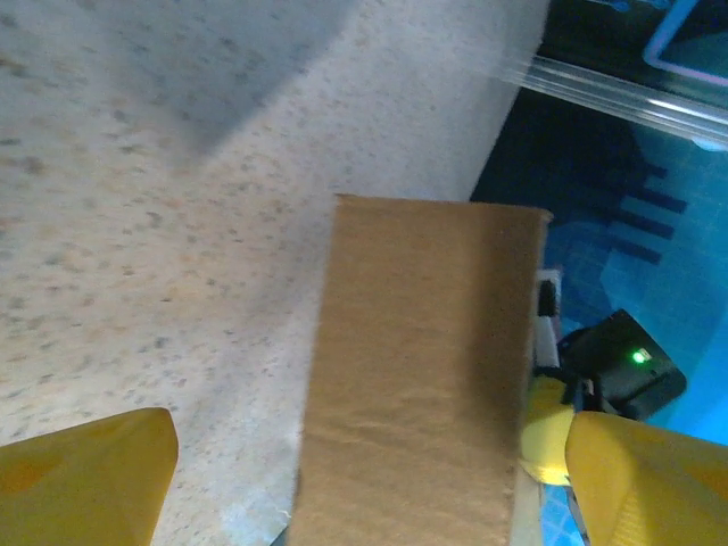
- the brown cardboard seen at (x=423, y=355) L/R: right
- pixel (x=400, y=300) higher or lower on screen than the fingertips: higher
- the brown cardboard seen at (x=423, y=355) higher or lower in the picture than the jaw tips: higher
